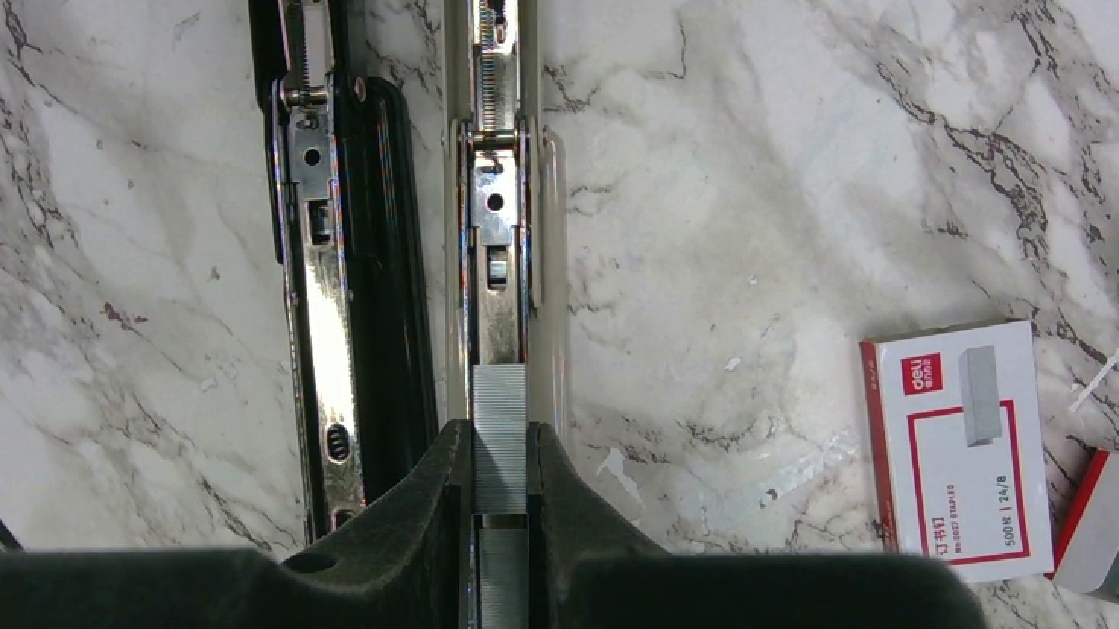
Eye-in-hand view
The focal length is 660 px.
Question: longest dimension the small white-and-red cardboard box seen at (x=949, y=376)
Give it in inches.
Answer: 2.7 in.

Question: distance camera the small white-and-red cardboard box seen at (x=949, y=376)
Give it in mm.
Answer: 170 mm.

